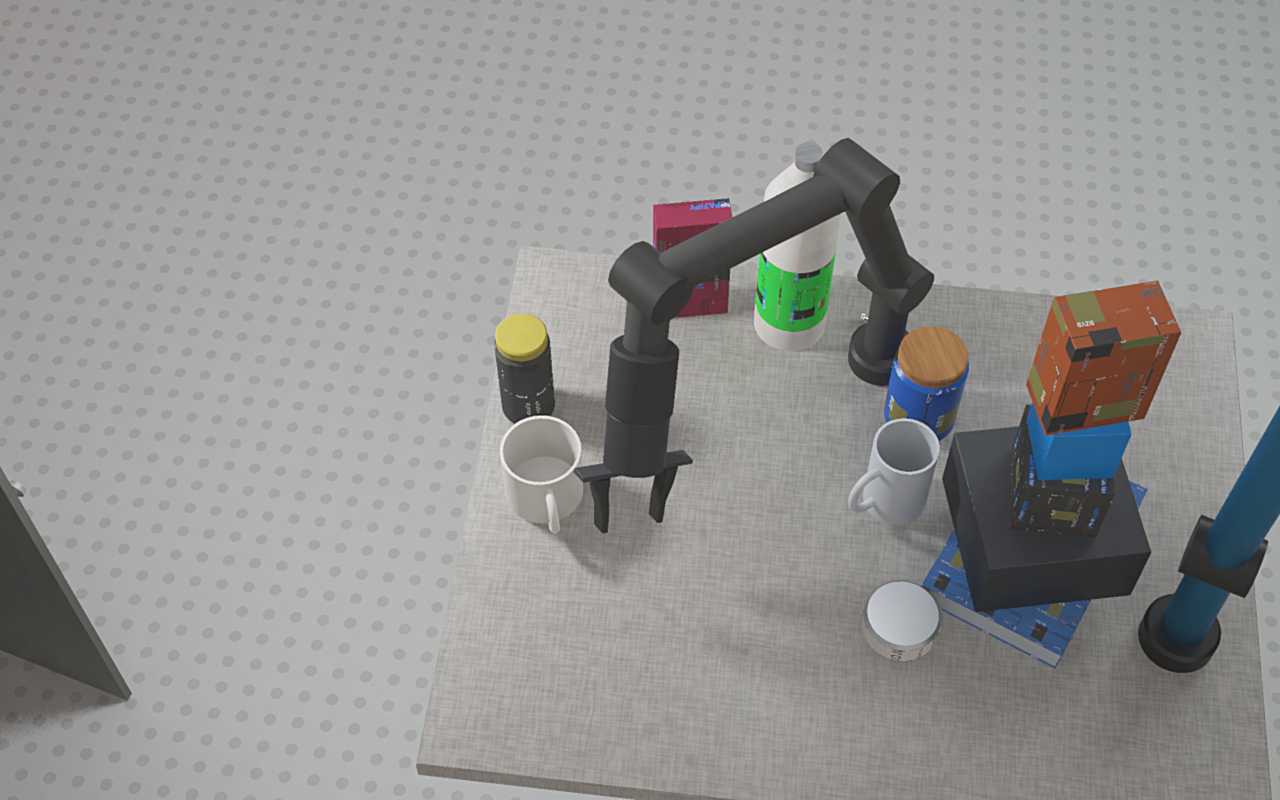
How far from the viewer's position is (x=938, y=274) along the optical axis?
334.4 centimetres

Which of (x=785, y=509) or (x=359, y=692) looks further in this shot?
(x=359, y=692)

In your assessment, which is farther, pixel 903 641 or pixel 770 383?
pixel 770 383

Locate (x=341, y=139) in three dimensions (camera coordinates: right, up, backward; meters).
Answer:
(-0.598, 0.522, -3.538)

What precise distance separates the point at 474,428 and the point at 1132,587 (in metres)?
1.501

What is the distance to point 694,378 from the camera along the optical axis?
2130mm

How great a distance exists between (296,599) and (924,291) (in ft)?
4.574

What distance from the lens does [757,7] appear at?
374.2 centimetres

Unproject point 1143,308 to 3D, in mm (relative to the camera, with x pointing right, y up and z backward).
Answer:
(464, 84, -1627)

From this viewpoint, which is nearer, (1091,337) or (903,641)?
(1091,337)

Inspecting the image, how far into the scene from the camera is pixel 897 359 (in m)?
2.005

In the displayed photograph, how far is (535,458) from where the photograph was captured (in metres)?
2.063

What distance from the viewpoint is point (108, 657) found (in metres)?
2.748

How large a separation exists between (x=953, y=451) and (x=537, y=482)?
18.08 inches

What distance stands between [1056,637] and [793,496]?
13.24 inches

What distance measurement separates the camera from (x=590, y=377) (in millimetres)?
2131

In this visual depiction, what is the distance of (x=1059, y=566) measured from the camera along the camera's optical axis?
72.83 inches
